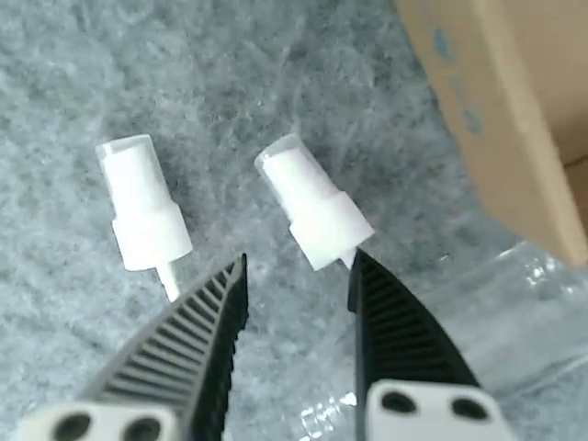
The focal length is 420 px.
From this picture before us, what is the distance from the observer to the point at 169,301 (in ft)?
0.487

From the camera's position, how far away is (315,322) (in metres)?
0.153

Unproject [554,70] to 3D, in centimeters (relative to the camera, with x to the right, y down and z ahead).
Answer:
(8.0, -4.4, 12.4)

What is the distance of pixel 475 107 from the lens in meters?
0.102

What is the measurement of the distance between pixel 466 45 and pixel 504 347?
0.120 meters

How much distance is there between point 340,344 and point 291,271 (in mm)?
36

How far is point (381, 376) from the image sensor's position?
83mm

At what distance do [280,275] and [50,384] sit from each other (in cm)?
10.2

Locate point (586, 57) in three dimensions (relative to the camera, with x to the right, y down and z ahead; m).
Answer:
(0.089, -0.047, 0.122)

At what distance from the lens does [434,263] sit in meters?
0.145

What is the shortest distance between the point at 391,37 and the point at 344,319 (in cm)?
9.5

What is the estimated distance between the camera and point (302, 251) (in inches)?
5.60

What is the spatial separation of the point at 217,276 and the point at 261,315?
1.57 inches

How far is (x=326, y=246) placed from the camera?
12.4 cm

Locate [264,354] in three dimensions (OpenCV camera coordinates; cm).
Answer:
(-0.8, 5.2, 15.9)

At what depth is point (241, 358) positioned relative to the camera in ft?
0.523

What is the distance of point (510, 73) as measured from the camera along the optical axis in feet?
0.265
